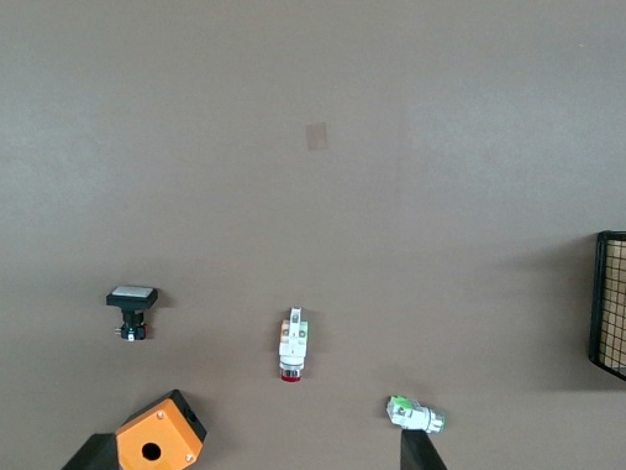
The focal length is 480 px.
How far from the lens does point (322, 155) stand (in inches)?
21.94

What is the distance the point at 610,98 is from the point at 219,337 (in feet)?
1.732

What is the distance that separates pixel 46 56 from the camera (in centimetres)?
54.3

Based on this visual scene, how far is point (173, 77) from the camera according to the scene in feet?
1.796

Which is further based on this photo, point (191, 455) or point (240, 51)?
point (240, 51)

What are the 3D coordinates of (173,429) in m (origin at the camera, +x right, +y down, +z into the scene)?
(-0.154, 0.215, 0.510)

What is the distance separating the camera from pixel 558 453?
58.7 cm

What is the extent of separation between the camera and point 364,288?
569mm

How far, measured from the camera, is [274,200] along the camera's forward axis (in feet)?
1.836

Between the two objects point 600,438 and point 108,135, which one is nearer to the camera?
point 108,135

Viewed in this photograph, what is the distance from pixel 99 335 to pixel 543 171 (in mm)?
561

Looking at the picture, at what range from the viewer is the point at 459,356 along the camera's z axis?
1.892 feet

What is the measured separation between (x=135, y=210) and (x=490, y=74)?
436 mm

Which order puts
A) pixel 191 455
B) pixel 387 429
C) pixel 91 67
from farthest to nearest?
1. pixel 387 429
2. pixel 91 67
3. pixel 191 455

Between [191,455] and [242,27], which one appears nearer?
[191,455]

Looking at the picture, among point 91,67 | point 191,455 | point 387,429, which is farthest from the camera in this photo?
point 387,429

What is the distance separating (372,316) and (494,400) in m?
0.184

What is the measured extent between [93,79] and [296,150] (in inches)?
9.73

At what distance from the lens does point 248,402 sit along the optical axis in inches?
22.66

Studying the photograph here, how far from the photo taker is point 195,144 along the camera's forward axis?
0.553m

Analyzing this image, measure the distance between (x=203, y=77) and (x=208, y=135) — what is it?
0.213 ft

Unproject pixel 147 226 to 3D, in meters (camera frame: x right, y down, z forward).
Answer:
(-0.196, -0.009, 0.559)

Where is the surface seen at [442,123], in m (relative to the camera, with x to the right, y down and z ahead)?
(0.147, -0.127, 0.558)
